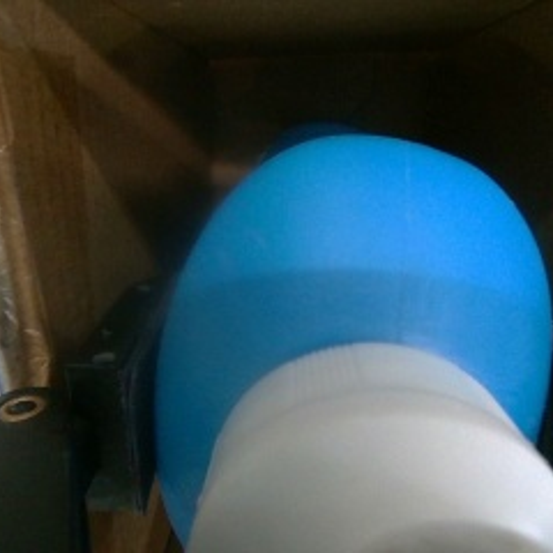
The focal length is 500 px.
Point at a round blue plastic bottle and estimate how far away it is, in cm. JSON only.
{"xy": [365, 245], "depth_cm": 6.1}
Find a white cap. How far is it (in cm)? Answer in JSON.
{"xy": [362, 399], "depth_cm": 5.0}
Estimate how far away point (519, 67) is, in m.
0.102
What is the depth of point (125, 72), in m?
0.106
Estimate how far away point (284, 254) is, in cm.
6.2
